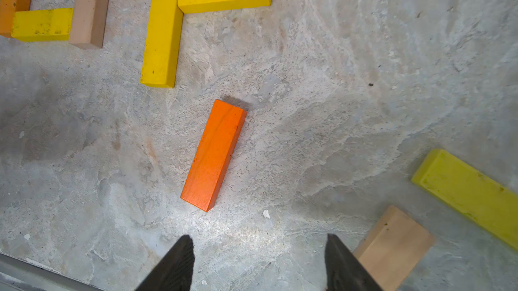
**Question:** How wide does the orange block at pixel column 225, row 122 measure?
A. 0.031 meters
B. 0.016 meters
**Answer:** A.

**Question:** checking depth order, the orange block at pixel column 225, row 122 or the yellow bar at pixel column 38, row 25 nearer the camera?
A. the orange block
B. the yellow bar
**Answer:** A.

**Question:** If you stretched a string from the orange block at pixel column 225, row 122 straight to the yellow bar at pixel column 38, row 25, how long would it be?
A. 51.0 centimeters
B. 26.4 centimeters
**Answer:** B.

